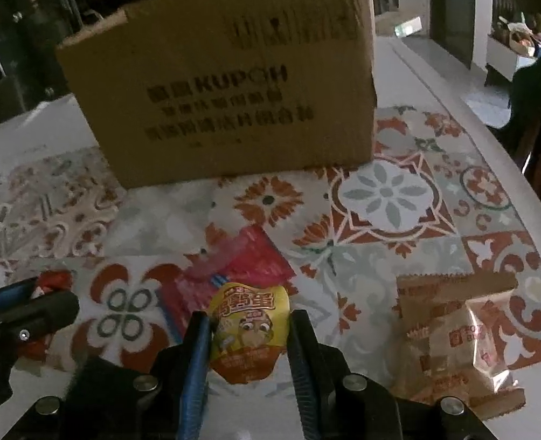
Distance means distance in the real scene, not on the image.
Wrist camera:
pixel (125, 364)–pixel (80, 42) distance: 22.3 centimeters
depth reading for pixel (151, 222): 25.9 centimeters
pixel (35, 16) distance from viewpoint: 115.5 centimeters
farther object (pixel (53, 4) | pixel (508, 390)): pixel (53, 4)
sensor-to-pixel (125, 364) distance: 17.3 centimeters
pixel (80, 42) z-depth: 18.7 centimeters
